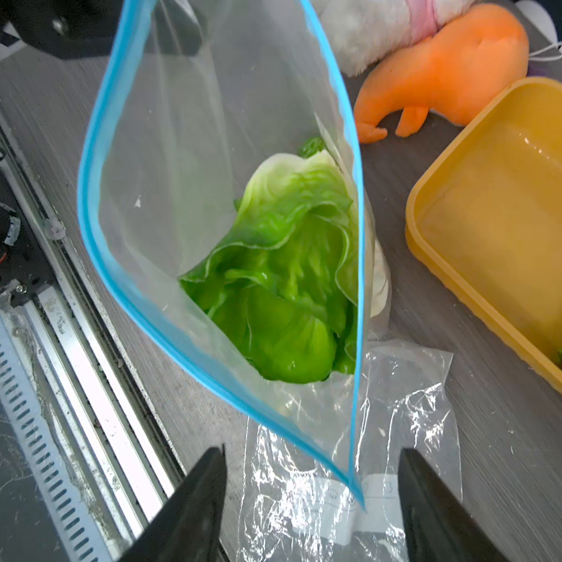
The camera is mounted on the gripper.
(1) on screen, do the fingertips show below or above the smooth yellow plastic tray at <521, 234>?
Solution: below
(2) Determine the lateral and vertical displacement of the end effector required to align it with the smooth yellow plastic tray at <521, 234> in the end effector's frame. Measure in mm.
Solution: 243 millimeters right, then 34 millimeters down
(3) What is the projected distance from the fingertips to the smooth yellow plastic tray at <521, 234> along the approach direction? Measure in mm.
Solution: 309 millimeters
